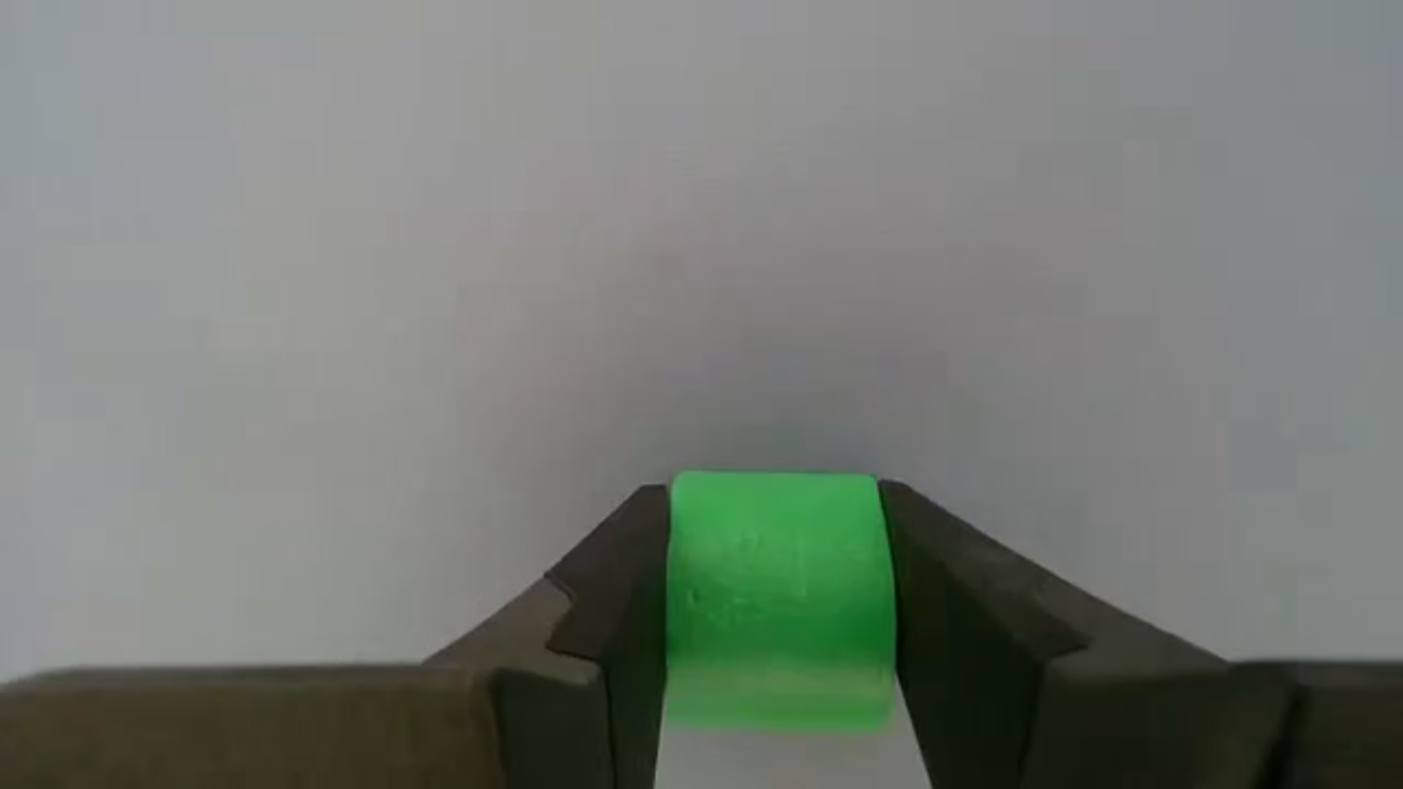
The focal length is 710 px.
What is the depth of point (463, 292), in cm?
11.1
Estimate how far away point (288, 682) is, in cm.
3.5
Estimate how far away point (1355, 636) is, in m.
0.112
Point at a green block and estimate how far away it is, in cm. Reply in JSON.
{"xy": [781, 590], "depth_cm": 9.2}
